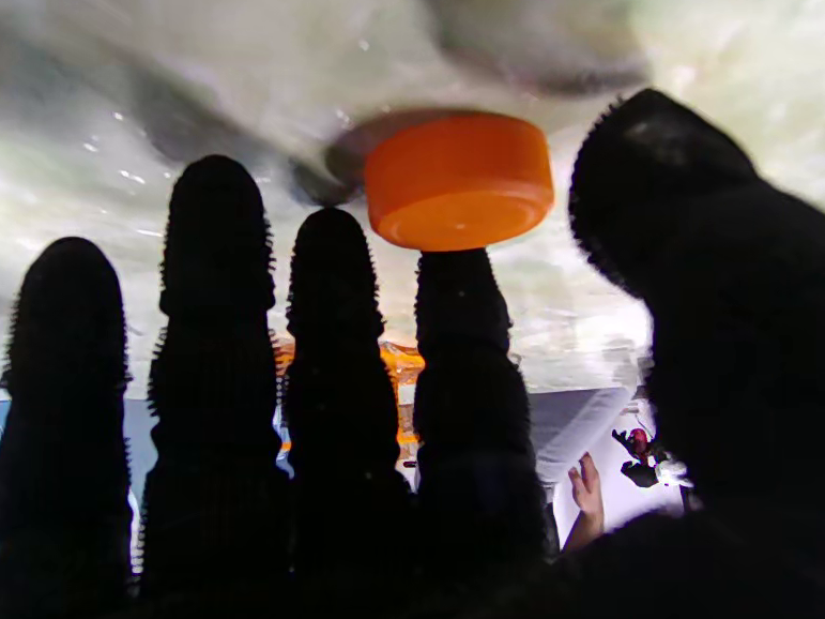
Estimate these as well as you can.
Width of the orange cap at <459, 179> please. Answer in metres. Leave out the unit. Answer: 0.031
